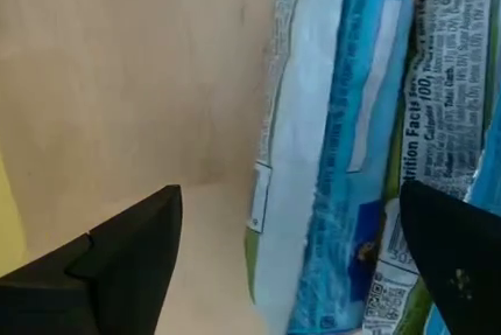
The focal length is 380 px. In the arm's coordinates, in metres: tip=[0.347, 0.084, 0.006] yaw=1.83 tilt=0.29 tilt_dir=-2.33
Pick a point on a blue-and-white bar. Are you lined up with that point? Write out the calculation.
Blue-and-white bar: pixel (337, 137)
Spot straight below the gripper: (288, 194)
Offset right in the picture ~ 0.013 m
Offset up in the picture ~ 0.018 m
Picture right, in the arm's axes = (cos(yaw), sin(yaw)) = (cos(1.83), sin(1.83)) = (-0.256, 0.967)
Picture up, in the arm's axes = (-sin(yaw), cos(yaw)) = (-0.967, -0.256)
Move = offset right * picture right + offset up * picture up = 0.013 * (-0.256, 0.967) + 0.018 * (-0.967, -0.256) = (-0.021, 0.008) m
Target = tip + move = (0.347, 0.084) + (-0.021, 0.008) = (0.326, 0.092) m
Distance to move = sqrt((-0.021)**2 + 0.008**2) = 0.022 m
Lined up (within 0.02 m)? 0.022 >= 0.02, so no
